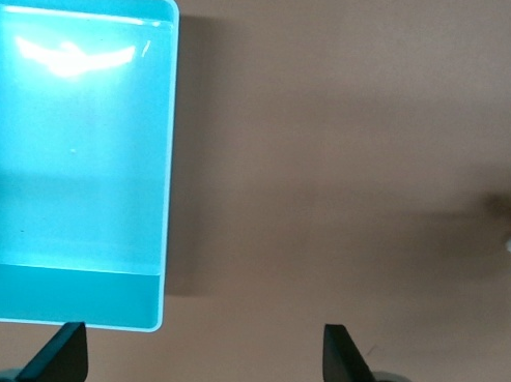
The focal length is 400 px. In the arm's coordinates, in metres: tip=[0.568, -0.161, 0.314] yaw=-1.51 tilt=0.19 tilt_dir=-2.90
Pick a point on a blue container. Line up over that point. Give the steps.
Blue container: pixel (34, 87)
Spot straight below the gripper: (212, 175)
Error right in the image ≈ -0.190 m
Error up in the image ≈ 0.104 m
Image right, in the arm's axes = (cos(yaw), sin(yaw)) = (cos(-1.51), sin(-1.51)) = (0.061, -0.998)
Image up, in the arm's axes = (-sin(yaw), cos(yaw)) = (0.998, 0.061)
Move = error right × image right + error up × image up = -0.190 × (0.061, -0.998) + 0.104 × (0.998, 0.061) = (0.092, 0.196) m
New position = tip + move = (0.568, -0.161) + (0.092, 0.196) = (0.660, 0.035) m
Distance to move = √(0.092² + 0.196²) = 0.217 m
Lined up already (within 0.02 m)? 0.217 ≥ 0.02, so no
